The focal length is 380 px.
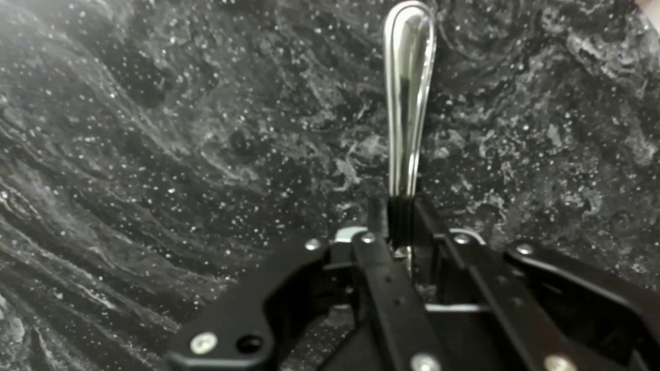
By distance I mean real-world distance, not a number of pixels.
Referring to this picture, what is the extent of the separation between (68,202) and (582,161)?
229mm

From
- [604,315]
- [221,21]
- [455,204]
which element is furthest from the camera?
[455,204]

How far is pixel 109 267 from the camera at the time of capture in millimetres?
167

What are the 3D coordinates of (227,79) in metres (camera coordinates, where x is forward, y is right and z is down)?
(0.157, -0.042, -0.044)

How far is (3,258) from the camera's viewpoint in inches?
6.42

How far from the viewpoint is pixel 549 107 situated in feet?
0.558

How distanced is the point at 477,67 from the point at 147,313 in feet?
0.601

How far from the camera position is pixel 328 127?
6.46 inches

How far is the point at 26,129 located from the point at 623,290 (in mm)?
217

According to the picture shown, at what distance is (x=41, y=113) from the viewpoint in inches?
6.08

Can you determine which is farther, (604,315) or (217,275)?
(217,275)

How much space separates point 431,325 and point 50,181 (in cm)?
16.2

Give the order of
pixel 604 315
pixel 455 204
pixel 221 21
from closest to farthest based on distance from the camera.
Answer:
1. pixel 604 315
2. pixel 221 21
3. pixel 455 204

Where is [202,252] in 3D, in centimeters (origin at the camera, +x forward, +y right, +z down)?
(16.9, -5.7, 3.0)

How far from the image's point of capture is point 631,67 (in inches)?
6.69

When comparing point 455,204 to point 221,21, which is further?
point 455,204

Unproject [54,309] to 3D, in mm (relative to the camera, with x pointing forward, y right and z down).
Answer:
(169, -122, 55)

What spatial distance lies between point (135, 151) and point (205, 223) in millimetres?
42

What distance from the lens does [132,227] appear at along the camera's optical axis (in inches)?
6.50

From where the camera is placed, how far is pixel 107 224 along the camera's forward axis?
16.4 cm

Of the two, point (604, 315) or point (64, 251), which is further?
point (64, 251)

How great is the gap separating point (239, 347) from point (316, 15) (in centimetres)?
12.8

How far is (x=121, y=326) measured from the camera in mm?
172
